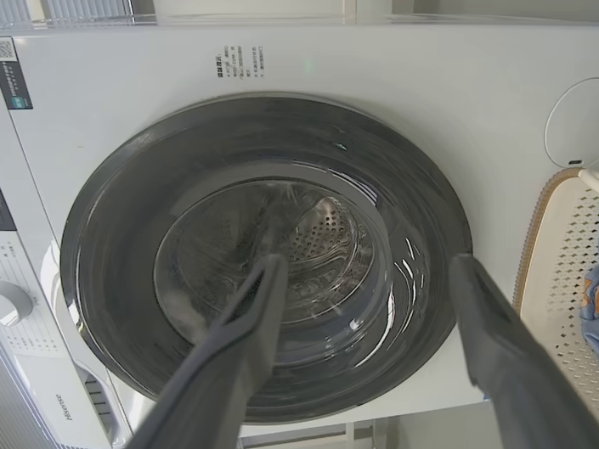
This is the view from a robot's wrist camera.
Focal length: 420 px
* **the spot at pixel (541, 190) depth (from camera) (inches):** 19.5
* **the spot at pixel (46, 114) camera range (inches):** 17.1
* **the spot at pixel (279, 401) depth estimate (inches):** 24.5
